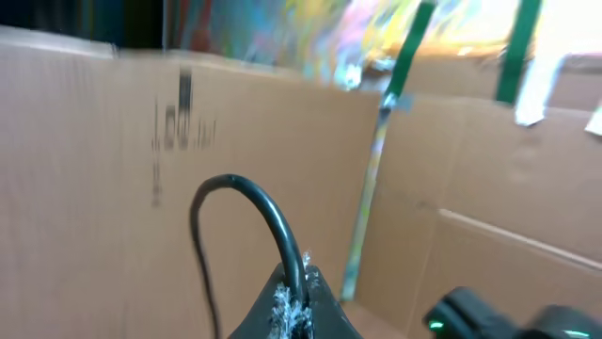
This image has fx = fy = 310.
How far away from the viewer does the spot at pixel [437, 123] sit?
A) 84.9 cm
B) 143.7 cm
A)
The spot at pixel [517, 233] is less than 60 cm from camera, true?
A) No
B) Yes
A)
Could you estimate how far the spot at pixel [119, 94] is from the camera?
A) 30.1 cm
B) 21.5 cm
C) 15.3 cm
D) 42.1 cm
D)
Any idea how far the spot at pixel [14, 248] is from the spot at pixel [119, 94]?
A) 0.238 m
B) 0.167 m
A)
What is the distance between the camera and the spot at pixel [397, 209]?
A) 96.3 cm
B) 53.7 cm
A)
